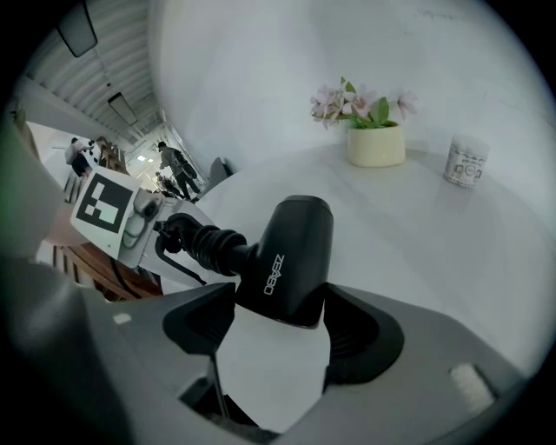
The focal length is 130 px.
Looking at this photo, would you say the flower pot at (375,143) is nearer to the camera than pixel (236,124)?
yes
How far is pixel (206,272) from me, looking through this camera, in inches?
8.0in
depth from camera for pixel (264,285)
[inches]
3.6in
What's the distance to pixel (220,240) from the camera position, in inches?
5.0in
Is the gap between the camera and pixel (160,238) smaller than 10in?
yes
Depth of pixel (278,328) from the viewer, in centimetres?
11.2cm
